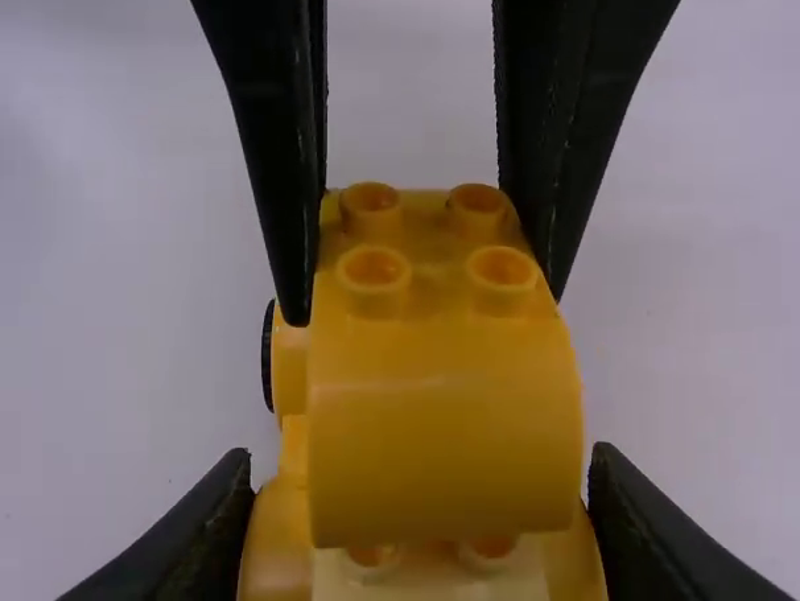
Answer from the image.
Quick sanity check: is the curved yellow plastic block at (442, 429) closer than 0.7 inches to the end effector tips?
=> no
